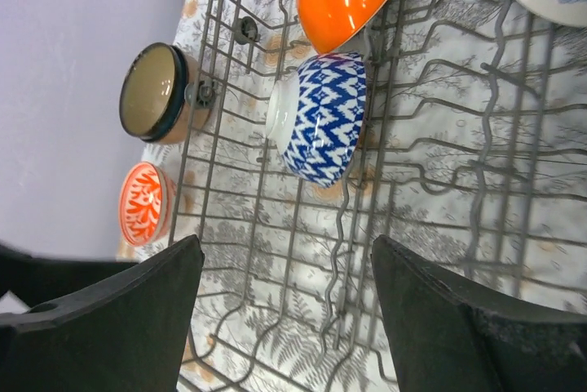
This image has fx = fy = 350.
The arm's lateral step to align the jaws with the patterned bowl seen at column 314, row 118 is 2 centimeters to the right.
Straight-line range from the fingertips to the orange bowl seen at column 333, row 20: 21 centimeters.
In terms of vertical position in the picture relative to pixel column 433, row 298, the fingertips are further up.
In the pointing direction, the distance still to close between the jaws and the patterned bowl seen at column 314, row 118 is 13 centimeters.
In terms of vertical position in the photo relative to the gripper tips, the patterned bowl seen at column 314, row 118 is further up.
